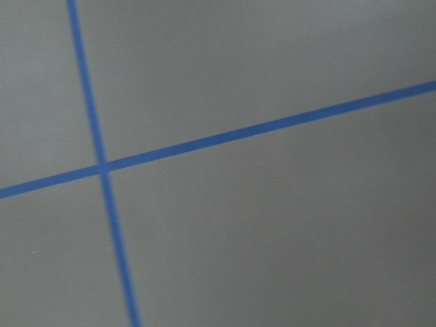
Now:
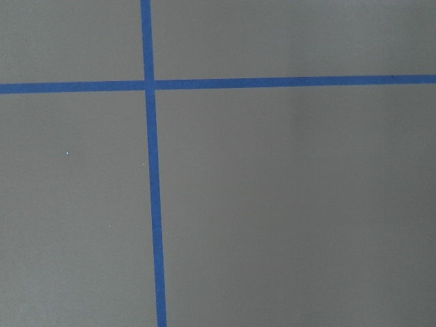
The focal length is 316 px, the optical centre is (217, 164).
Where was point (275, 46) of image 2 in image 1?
[221, 100]
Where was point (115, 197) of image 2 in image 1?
[84, 290]
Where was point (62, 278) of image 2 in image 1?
out of view
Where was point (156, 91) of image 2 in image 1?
[109, 172]
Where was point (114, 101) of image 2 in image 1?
[72, 191]
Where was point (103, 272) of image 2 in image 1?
out of view
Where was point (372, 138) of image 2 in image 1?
[353, 171]
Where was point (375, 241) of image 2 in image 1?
[391, 293]
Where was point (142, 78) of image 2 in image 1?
[94, 163]
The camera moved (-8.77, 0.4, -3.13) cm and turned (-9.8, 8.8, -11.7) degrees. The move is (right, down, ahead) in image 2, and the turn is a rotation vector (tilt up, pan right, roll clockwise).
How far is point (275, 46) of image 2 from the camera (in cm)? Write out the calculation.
Match in image 1: (221, 100)
Lens distortion: small
Without the rotation = (221, 100) rotated by (9.8, -8.8, 11.7) degrees = (191, 38)
Disparity in x = 191 - 275 = -84 px
Pixels from centre = 191 - 217 = -26 px
Depth = (focal length * move right - pixels from centre * move ahead) / disparity = (316 * (-8.77) - (-26) * (-3.13)) / (-84) = (-2771.32 - 81.38) / (-84) = -2852.7 / (-84) = 34.0 cm
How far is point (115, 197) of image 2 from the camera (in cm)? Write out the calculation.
Match in image 1: (84, 290)
Lens distortion: small
Without the rotation = (84, 290) rotated by (9.8, -8.8, 11.7) degrees = (12, 204)
Disparity in x = 12 - 115 = -103 px
Pixels from centre = 12 - 217 = -205 px
Depth = (focal length * move right - pixels from centre * move ahead) / disparity = (316 * (-8.77) - (-205) * (-3.13)) / (-103) = (-2771.32 - 641.65) / (-103) = -3412.97 / (-103) = 33.1 cm
